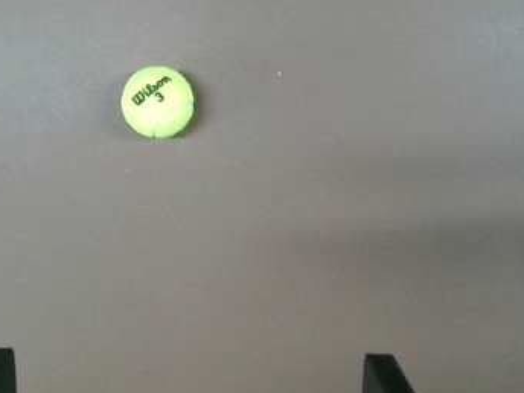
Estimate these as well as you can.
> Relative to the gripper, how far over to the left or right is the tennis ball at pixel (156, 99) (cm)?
Left: 5.5 cm.
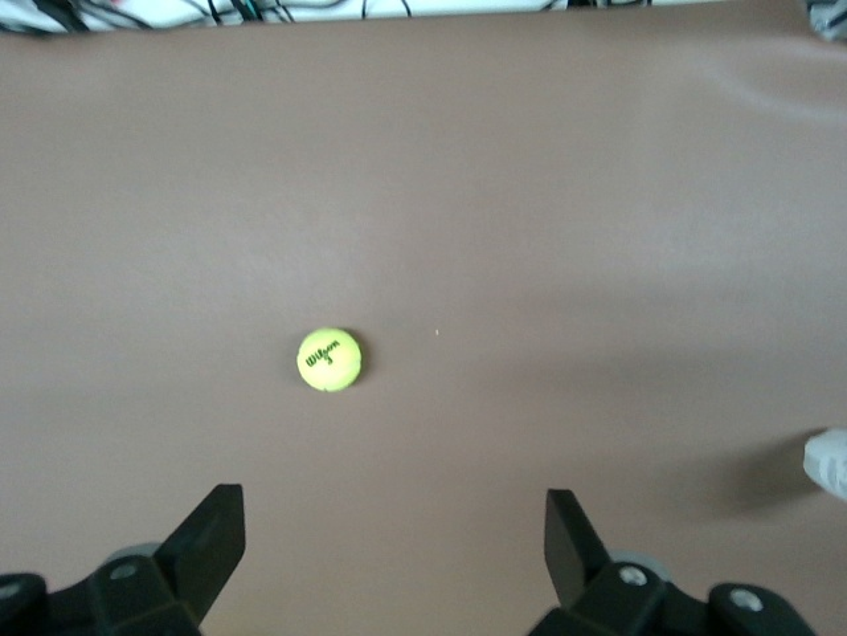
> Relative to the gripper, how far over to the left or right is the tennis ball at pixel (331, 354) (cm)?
Left: 9.2 cm.
